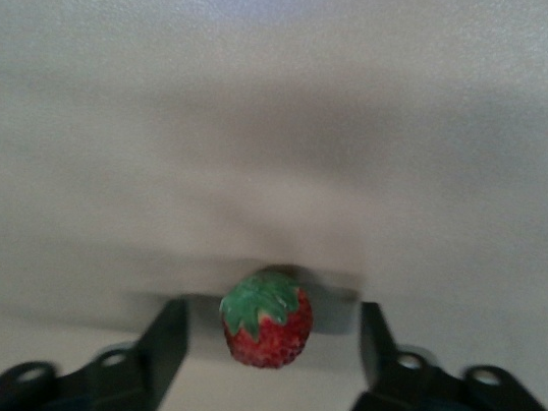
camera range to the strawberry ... 128 mm.
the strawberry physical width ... 30 mm.
